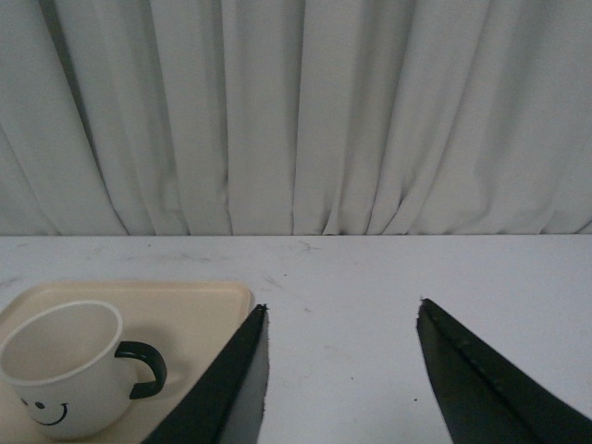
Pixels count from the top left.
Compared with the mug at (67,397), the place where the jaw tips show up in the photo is higher.
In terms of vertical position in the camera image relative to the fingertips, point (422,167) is further up.
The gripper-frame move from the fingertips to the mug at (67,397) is 18.6 cm left, 18.7 cm down and 10.2 cm forward.
